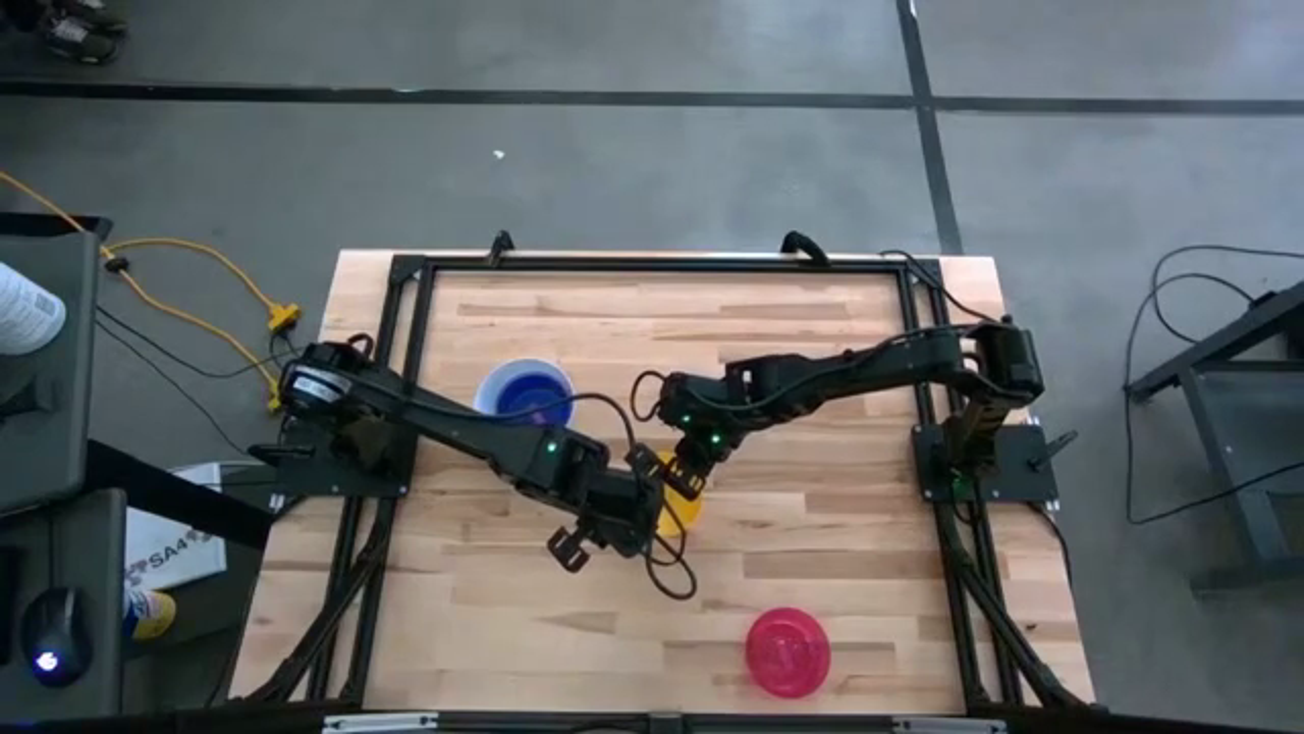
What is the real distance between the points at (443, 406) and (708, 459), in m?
0.374
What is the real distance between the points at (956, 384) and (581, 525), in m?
0.469
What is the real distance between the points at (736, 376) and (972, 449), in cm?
37.2
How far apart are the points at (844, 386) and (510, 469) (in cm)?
36.9
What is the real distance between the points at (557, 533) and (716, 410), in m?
0.255
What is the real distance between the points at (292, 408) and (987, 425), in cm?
80.9
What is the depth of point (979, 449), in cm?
88.9
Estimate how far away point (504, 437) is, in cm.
66.6
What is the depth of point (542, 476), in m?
0.660
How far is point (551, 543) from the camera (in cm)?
81.7
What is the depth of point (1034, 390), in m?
0.686
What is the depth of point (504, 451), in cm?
66.1
